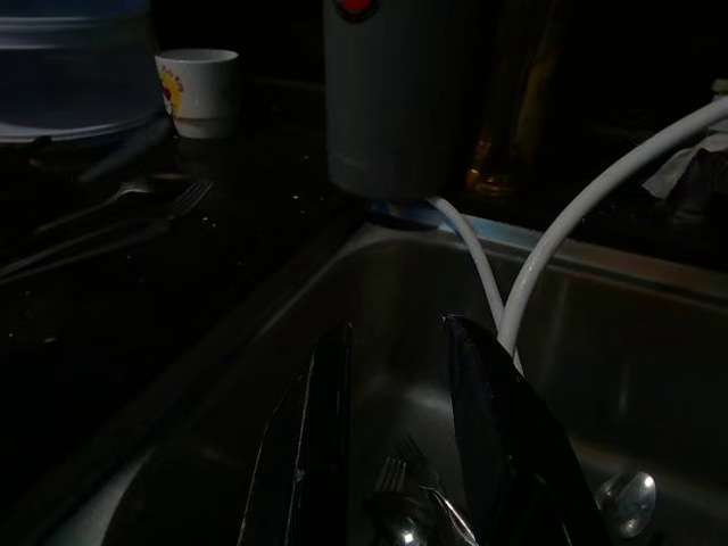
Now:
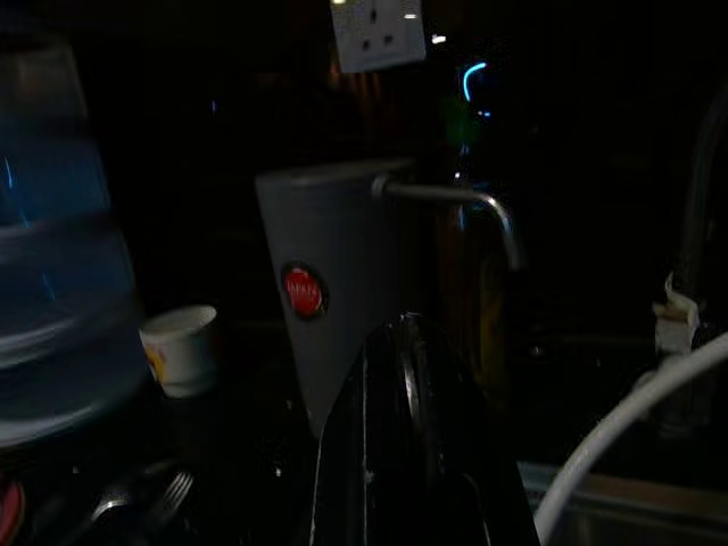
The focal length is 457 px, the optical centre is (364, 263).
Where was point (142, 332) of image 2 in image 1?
[158, 57]
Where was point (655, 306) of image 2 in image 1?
[718, 81]
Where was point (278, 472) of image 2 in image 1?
[295, 197]
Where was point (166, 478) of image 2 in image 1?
[184, 184]
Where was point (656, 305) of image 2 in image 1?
[719, 80]
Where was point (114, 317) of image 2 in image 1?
[129, 34]
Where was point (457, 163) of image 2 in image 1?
out of view
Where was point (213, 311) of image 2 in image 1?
[235, 53]
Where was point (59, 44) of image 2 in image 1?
out of view
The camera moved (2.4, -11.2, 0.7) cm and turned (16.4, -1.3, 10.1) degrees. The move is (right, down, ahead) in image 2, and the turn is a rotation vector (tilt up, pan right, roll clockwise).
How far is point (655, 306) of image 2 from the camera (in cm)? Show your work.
Match in image 1: (718, 81)
Lens distortion: small
With the camera's turn undone = (718, 81) rotated by (-16.4, 1.3, -10.1) degrees = (680, 164)
Shift in y = 164 − 306 = -142 px
Pixels from centre = 164 − 263 = -99 px
Depth = (focal length × move down − pixels from centre × move ahead) ÷ shift = (457 × (-11.2) − (-99) × 0.7) ÷ (-142) = (-5118.4 − (-69.3)) ÷ (-142) = -5049.1 ÷ (-142) = 35.6 cm
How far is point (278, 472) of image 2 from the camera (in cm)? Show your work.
Match in image 1: (295, 197)
Lens distortion: small
With the camera's turn undone = (295, 197) rotated by (-16.4, 1.3, -10.1) degrees = (306, 340)
Shift in y = 340 − 472 = -132 px
Pixels from centre = 340 − 263 = 77 px
Depth = (focal length × move down − pixels from centre × move ahead) ÷ shift = (457 × (-11.2) − 77 × 0.7) ÷ (-132) = (-5118.4 − 53.9) ÷ (-132) = -5172.3 ÷ (-132) = 39.2 cm
